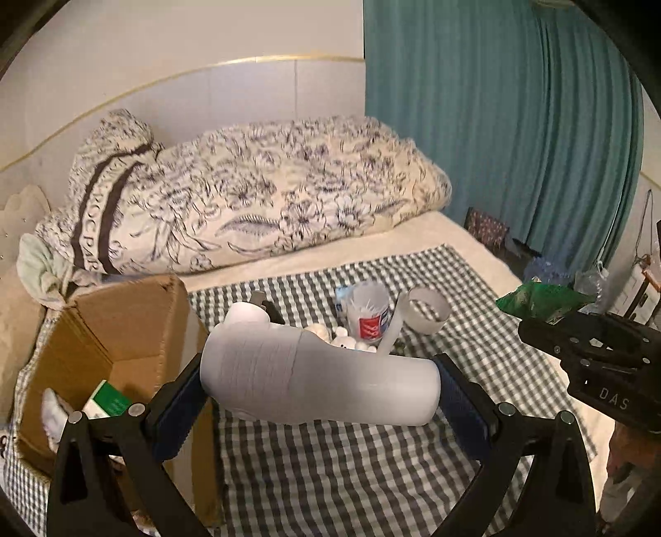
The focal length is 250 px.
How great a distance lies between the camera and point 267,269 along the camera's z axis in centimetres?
53.2

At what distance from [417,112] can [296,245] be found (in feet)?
3.842

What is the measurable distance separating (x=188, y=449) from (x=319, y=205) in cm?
51.5

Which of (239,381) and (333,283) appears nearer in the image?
(239,381)

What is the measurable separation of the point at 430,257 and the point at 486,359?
0.866 feet

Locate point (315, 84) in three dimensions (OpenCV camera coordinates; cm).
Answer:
(-2.5, -92.1, 91.3)

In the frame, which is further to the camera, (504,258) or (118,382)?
(504,258)

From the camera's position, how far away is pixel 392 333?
0.366 meters

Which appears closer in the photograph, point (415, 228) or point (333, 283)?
point (333, 283)

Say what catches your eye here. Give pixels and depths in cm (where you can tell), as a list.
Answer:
- small white plush (345, 343)
- red label (369, 328): 34.2 cm
- open cardboard box (120, 331): 29.8 cm
- floral quilt (265, 207): 52.0 cm
- white bottle (318, 378): 8.7 cm
- teal curtain (517, 124)

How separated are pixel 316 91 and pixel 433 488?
1.356m

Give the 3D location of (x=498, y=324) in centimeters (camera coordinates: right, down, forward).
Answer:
(31.8, 7.4, 36.9)

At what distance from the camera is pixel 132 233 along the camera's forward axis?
1.391 feet

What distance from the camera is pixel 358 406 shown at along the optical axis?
0.088 m

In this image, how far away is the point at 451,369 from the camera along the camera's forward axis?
0.090 metres

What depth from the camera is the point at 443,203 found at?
724mm

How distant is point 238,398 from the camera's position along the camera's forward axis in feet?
0.274

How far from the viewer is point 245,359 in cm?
8.6
